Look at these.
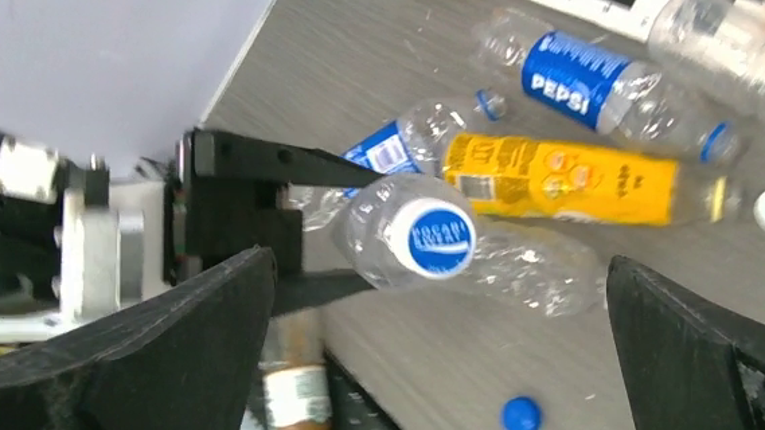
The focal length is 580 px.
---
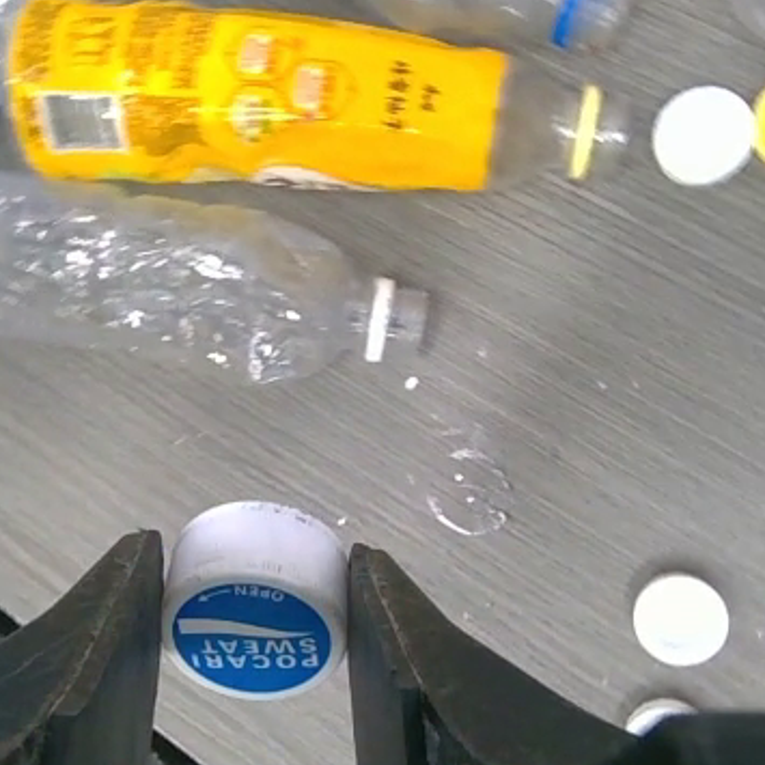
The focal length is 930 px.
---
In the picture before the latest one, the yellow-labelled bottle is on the right.
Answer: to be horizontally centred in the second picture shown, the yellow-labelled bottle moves right.
